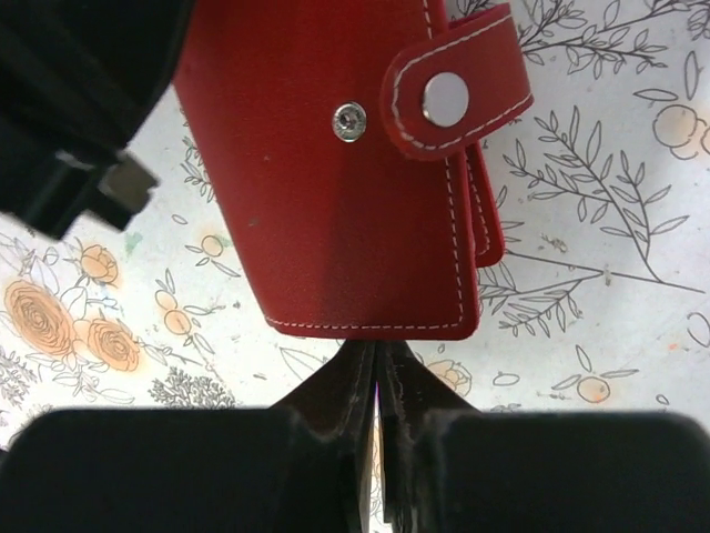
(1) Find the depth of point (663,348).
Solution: 12.7 cm
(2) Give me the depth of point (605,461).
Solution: 3.0 cm
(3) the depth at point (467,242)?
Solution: 9.5 cm
